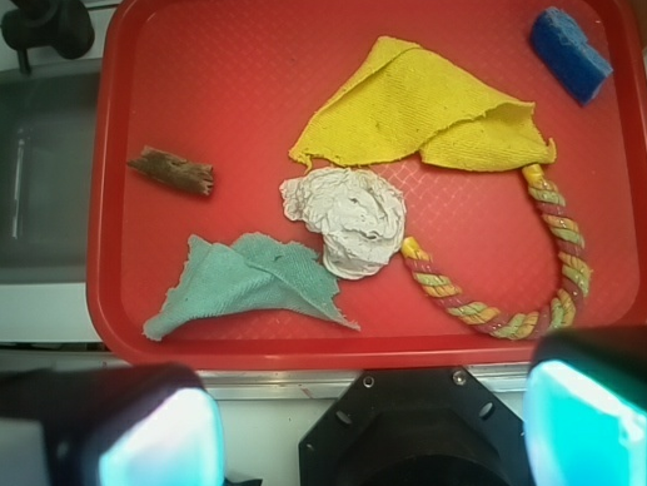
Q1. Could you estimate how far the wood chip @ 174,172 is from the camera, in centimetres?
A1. 28 centimetres from the camera.

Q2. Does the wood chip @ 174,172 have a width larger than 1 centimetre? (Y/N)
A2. Y

